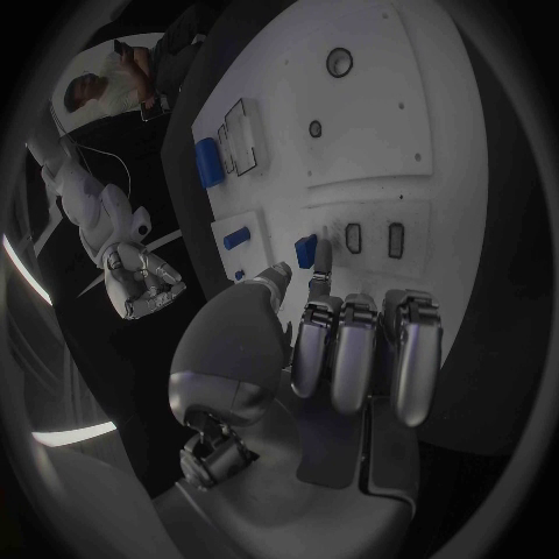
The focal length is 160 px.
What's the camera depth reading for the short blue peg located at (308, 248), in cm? 13.8
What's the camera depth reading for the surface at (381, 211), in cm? 10.0
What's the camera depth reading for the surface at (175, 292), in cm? 23.3
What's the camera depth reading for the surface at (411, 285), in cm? 10.6
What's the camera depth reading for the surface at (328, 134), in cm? 9.9
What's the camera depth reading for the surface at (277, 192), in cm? 16.4
